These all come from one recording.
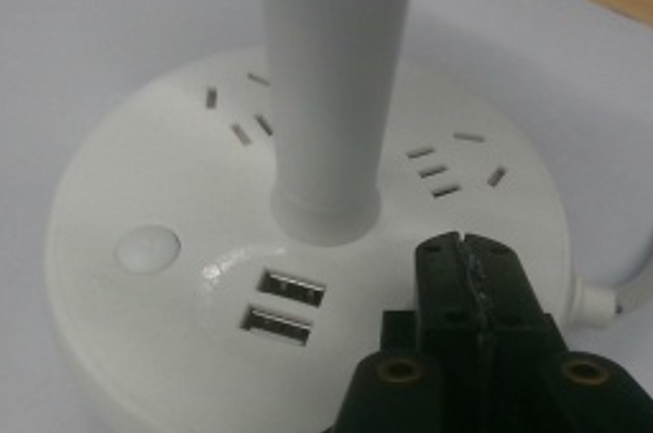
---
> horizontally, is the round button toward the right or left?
left
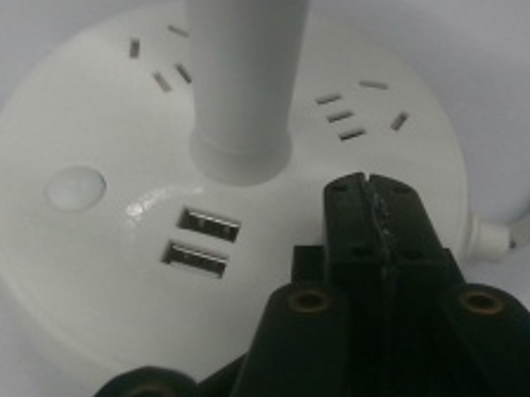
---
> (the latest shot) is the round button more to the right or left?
left
